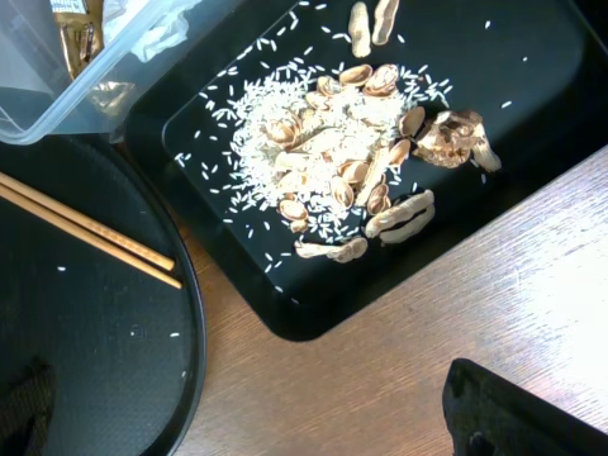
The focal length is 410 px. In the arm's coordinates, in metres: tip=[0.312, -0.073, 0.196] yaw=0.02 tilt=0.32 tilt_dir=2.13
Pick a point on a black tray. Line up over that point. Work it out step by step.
Black tray: pixel (559, 86)
Where the gripper would land: (296, 233)
Offset right in the picture ≈ 0.157 m
Offset up in the picture ≈ 0.096 m
Picture right, in the arm's axes = (cos(yaw), sin(yaw)) = (cos(0.02), sin(0.02)) = (1.000, 0.020)
Picture up, in the arm's axes = (-sin(yaw), cos(yaw)) = (-0.020, 1.000)
Move = offset right · picture right + offset up · picture up = 0.157 · (1.000, 0.020) + 0.096 · (-0.020, 1.000) = (0.155, 0.099) m
Goal = tip + move = (0.312, -0.073) + (0.155, 0.099) = (0.467, 0.026) m
Length of the move = √(0.155² + 0.099²) = 0.184 m
Lined up to begin with (within 0.02 m)? 0.184 ≥ 0.02, so no
